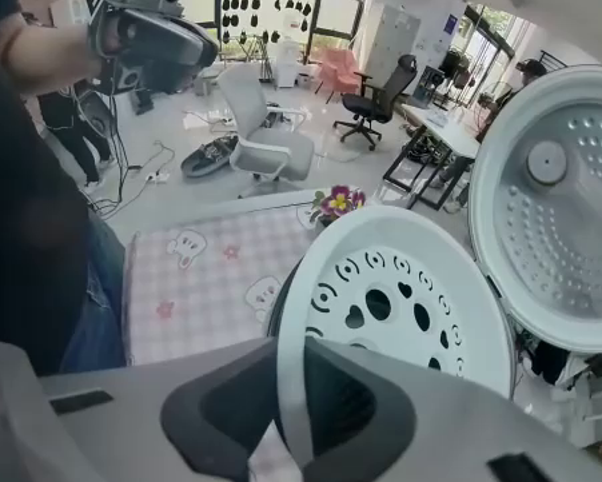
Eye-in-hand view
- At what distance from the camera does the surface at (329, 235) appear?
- Maybe 13.0 cm.
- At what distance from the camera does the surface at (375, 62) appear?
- Maybe 283.5 cm.
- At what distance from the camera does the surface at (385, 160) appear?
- Maybe 219.7 cm.
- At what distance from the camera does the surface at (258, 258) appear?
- Maybe 40.2 cm.
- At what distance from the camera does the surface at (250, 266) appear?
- Maybe 39.0 cm.
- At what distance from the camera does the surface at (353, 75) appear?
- Maybe 264.6 cm.
